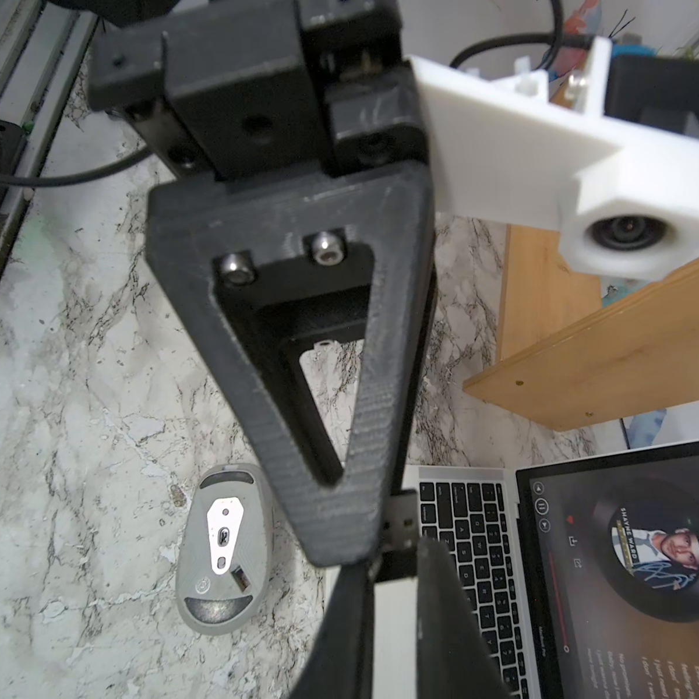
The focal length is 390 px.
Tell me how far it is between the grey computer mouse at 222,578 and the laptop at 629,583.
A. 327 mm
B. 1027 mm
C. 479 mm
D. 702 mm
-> A. 327 mm
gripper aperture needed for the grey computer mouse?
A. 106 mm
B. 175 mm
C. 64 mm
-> C. 64 mm
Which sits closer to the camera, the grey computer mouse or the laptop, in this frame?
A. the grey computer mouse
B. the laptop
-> A. the grey computer mouse
